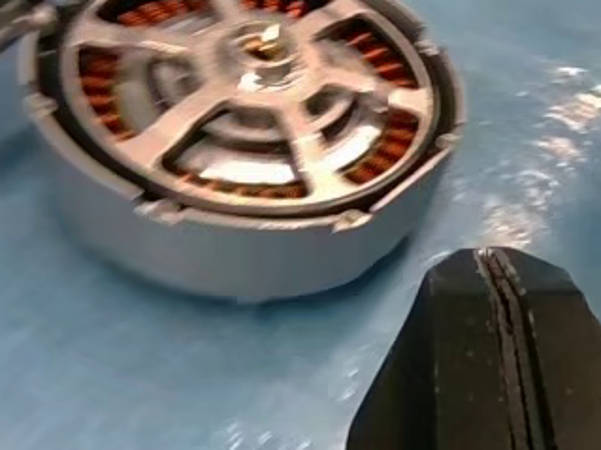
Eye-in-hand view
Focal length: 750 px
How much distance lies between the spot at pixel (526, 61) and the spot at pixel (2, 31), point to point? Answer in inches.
6.3 in
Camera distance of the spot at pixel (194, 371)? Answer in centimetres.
15.3 cm
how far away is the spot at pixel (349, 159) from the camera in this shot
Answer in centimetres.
15.5 cm
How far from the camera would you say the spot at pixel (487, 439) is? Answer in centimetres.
6.1 cm
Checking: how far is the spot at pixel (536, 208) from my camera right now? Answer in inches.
7.7 in
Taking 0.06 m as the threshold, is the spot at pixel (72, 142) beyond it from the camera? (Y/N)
Y
